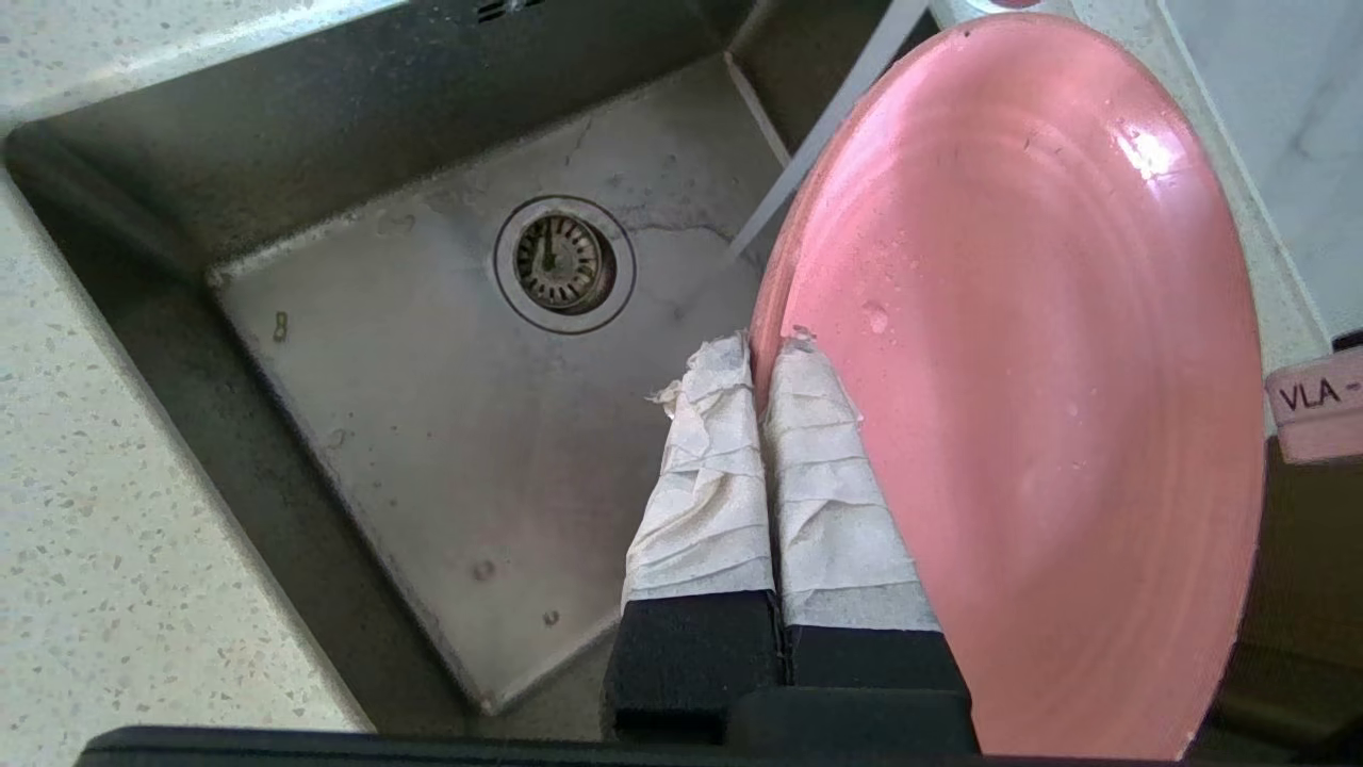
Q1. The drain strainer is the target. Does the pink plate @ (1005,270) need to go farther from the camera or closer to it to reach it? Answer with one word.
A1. Farther.

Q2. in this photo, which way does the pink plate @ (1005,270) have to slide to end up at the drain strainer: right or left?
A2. Left.

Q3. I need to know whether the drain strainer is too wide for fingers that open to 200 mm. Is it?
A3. No.

